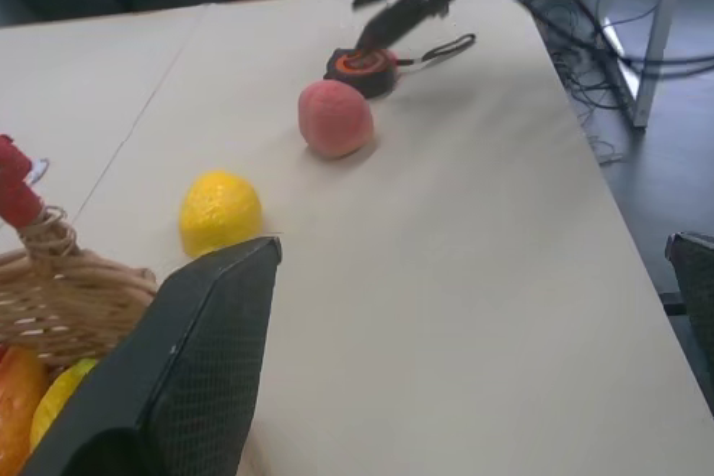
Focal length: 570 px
Determine whether the peach near (333, 113) is narrower than 0.9 inches. -> No
How far is the peach near (333, 113) from where the picture was taken? Roughly is fine. Reply in plain English. -> The camera is 17 inches from the peach near (333, 113).
